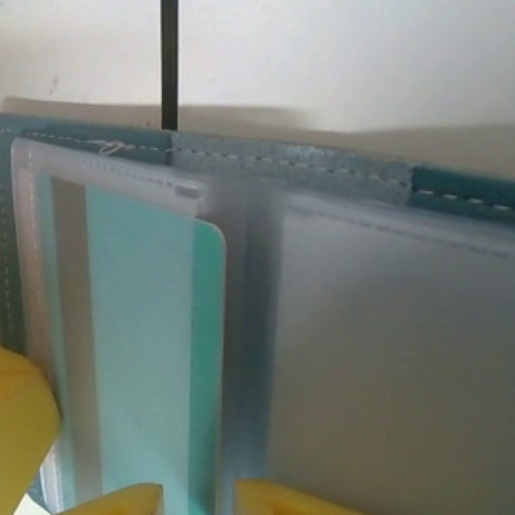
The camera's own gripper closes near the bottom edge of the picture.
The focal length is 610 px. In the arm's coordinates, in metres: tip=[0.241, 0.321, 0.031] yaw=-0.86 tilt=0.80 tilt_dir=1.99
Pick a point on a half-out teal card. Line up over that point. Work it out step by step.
Half-out teal card: pixel (133, 269)
Where the gripper would land: (223, 496)
Offset right in the picture ≈ -0.020 m
Offset up in the picture ≈ 0.034 m
Picture right, in the arm's axes = (cos(yaw), sin(yaw)) = (cos(-0.86), sin(-0.86)) = (0.652, -0.758)
Picture up, in the arm's axes = (-sin(yaw), cos(yaw)) = (0.758, 0.652)
Move = offset right × picture right + offset up × picture up = -0.020 × (0.652, -0.758) + 0.034 × (0.758, 0.652) = (0.013, 0.037) m
Goal = tip + move = (0.241, 0.321) + (0.013, 0.037) = (0.254, 0.358) m
Length of the move = √(0.013² + 0.037²) = 0.039 m
Already lined up (within 0.02 m)? 0.039 ≥ 0.02, so no
